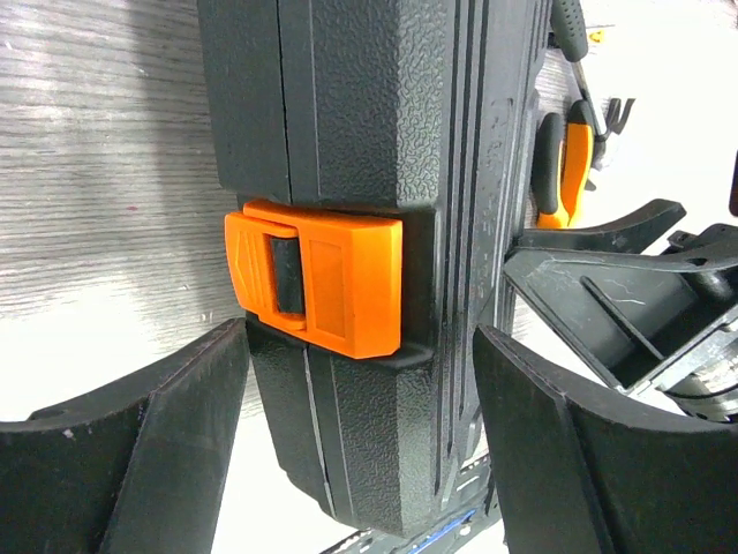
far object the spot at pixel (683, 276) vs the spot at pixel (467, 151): The spot at pixel (683, 276)
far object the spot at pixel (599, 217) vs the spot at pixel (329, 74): The spot at pixel (599, 217)
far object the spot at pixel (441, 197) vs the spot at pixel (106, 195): The spot at pixel (106, 195)
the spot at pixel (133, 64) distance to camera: 151mm
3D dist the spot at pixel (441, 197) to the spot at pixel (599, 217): 361mm
